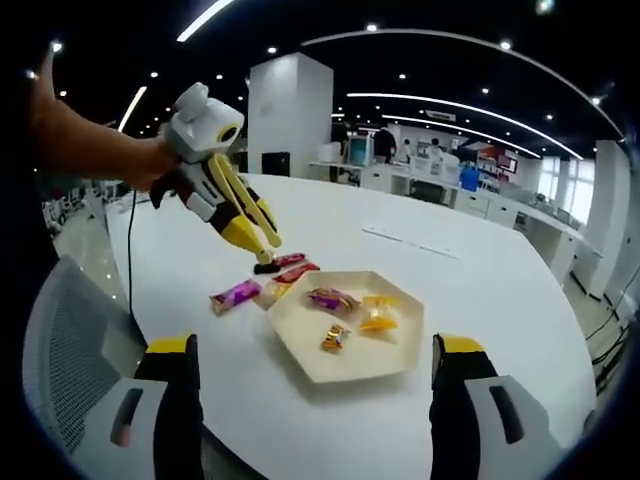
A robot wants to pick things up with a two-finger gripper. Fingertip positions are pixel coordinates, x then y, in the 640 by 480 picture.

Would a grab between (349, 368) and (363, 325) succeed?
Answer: No

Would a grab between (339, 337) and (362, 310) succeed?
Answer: No

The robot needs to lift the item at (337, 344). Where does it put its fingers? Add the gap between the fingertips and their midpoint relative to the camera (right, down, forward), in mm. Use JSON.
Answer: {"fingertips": [[321, 332], [352, 346]], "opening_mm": 46, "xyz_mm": [24, 122, 252]}

